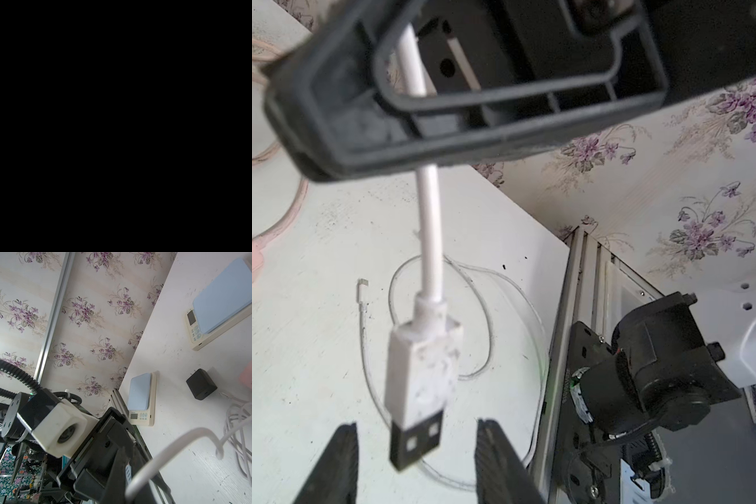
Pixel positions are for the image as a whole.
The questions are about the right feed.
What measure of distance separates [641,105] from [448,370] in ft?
0.218

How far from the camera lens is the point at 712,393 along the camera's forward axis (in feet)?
1.184

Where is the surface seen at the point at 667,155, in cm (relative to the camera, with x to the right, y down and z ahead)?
(23.5, -13.7, 63.2)

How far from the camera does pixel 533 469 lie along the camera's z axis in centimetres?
37.6

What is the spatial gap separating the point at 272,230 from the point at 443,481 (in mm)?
245

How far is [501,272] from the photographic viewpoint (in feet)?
1.643

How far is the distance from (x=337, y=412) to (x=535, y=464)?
19.4 cm

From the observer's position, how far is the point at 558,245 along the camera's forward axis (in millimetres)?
632

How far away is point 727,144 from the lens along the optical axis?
60.8 centimetres

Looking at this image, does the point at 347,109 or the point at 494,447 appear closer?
the point at 347,109

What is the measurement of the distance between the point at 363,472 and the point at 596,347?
32.4 cm

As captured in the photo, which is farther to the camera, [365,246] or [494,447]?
[365,246]

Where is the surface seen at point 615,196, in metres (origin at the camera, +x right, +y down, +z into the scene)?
(0.173, -0.087, 0.678)

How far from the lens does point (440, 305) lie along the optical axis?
7.6cm

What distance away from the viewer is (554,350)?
489 mm

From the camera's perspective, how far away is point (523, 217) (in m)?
0.616

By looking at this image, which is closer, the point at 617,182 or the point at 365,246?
the point at 365,246
